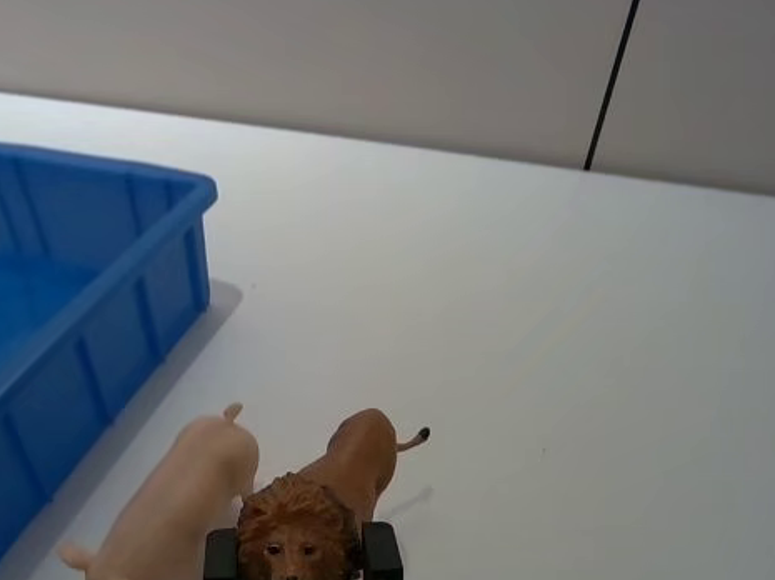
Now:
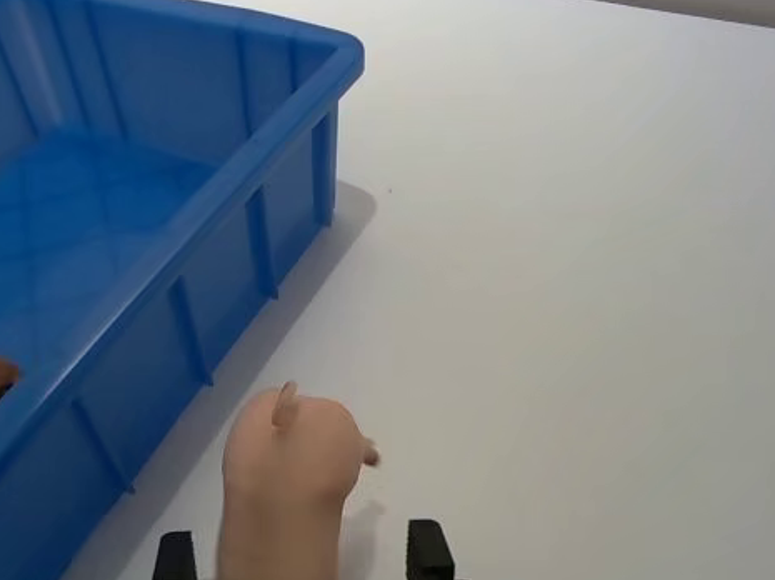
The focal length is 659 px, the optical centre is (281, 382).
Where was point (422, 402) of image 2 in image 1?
[273, 428]
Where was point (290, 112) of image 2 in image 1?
[162, 227]
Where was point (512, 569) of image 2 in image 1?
hidden
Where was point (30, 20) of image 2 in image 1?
out of view
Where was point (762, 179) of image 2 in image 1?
[522, 264]
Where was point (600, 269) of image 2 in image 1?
[406, 330]
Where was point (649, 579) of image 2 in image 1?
[430, 530]
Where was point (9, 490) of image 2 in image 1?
out of view
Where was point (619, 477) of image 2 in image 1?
[412, 466]
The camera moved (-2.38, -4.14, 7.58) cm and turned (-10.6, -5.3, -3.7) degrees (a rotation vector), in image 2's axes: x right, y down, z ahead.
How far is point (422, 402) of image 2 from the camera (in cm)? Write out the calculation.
Match in image 1: (273, 428)
Lens distortion: small
With the camera's turn undone = (273, 428) rotated by (10.6, 5.3, 3.7) degrees = (335, 307)
Shift in y = 307 - 402 = -95 px
Pixels from centre = 307 - 382 = -75 px
Depth = (focal length × move down - pixels from centre × move ahead) / shift = (659 × (-4.14) - (-75) × 7.58) / (-95) = (-2728.26 - (-568.5)) / (-95) = -2159.76 / (-95) = 22.7 cm
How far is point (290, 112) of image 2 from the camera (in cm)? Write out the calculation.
Match in image 1: (162, 227)
Lens distortion: small
With the camera's turn undone = (162, 227) rotated by (10.6, 5.3, 3.7) degrees = (233, 88)
Shift in x = 233 - 290 = -57 px
Pixels from centre = 233 - 281 = -48 px
Depth = (focal length × move right - pixels from centre × move ahead) / shift = (659 × (-2.38) - (-48) × 7.58) / (-57) = (-1568.42 - (-363.84)) / (-57) = -1204.58 / (-57) = 21.1 cm
